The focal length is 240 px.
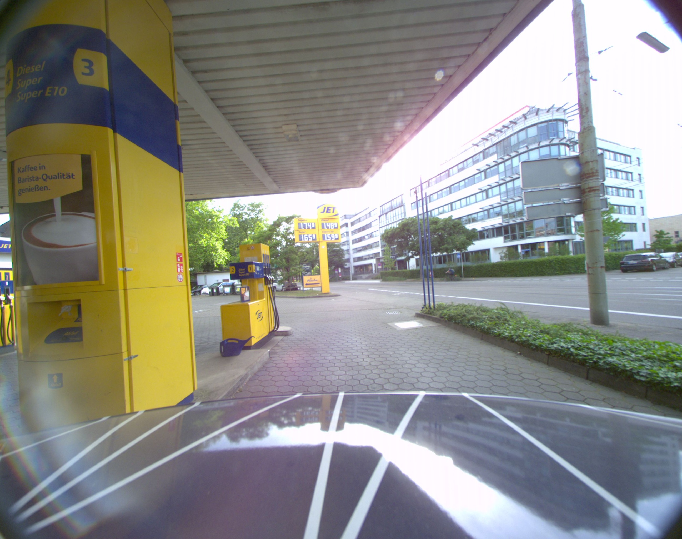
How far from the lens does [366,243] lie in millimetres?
74148

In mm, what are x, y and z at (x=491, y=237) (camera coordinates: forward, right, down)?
(37197, 23109, -5336)

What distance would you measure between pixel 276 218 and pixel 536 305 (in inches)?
956

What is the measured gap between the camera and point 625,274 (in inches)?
815

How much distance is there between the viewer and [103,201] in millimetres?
1893

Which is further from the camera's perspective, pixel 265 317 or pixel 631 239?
pixel 631 239

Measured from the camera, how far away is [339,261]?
6423 centimetres

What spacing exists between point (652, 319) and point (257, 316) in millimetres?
10959

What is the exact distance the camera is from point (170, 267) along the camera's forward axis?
2.56 m

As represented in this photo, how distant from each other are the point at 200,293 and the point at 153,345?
32.0 meters

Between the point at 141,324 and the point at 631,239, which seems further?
the point at 631,239

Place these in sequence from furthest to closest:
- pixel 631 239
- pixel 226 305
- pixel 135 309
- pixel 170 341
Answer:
1. pixel 631 239
2. pixel 226 305
3. pixel 170 341
4. pixel 135 309

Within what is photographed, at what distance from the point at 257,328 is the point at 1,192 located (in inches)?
151

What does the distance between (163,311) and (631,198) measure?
69.5m

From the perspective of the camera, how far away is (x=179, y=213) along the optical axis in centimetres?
287

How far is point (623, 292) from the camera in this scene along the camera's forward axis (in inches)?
461

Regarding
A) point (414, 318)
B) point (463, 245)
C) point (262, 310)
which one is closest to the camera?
point (262, 310)

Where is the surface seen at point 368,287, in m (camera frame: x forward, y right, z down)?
(30.18, 3.28, 1.89)

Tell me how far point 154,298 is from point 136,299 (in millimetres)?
209

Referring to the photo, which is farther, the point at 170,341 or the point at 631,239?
the point at 631,239

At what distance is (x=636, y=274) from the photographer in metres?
19.8

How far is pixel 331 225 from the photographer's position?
2115 centimetres

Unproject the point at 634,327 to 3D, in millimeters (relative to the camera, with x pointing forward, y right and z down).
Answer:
(6443, 7866, 1492)
